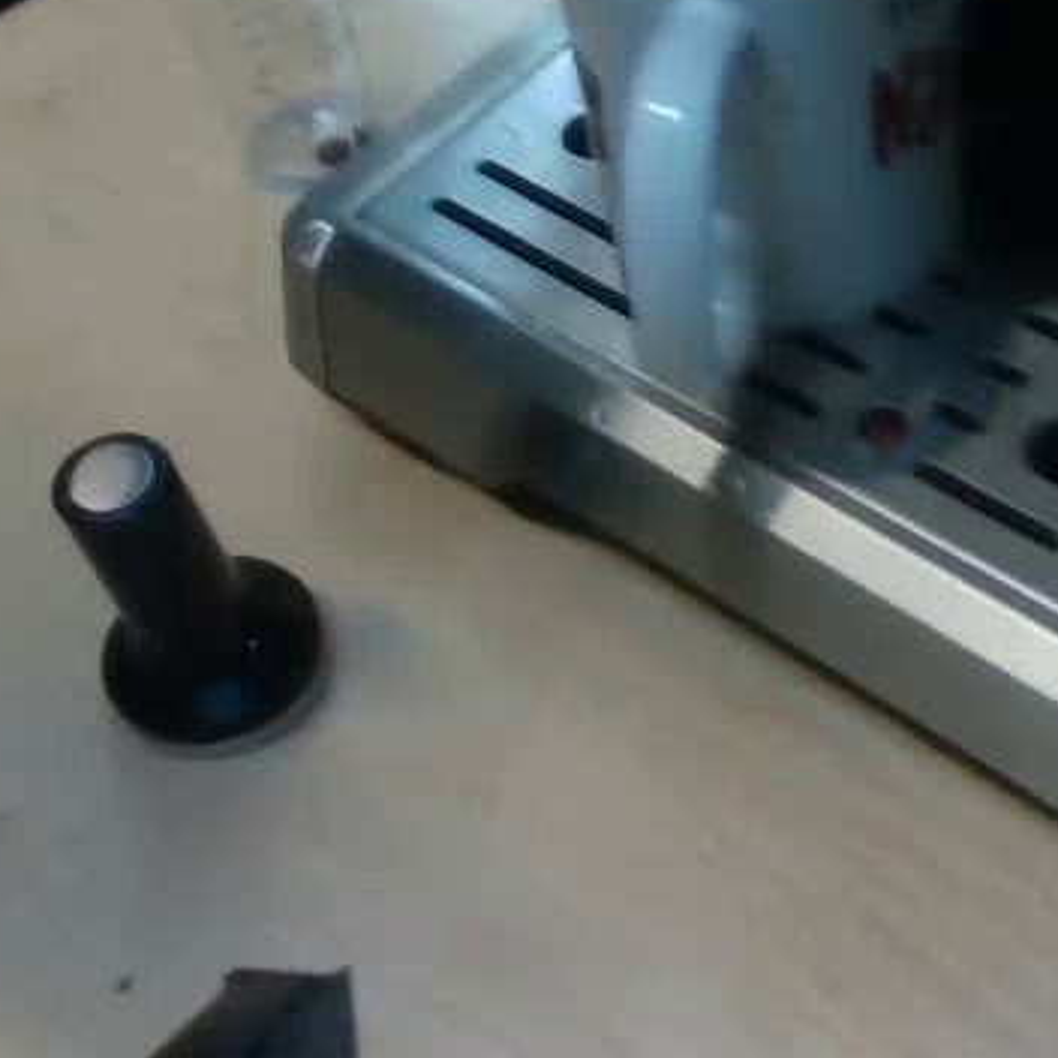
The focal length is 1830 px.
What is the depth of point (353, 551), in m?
0.45
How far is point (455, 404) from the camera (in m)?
0.42
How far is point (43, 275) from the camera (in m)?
0.51
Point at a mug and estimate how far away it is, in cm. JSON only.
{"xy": [764, 49], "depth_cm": 33.8}
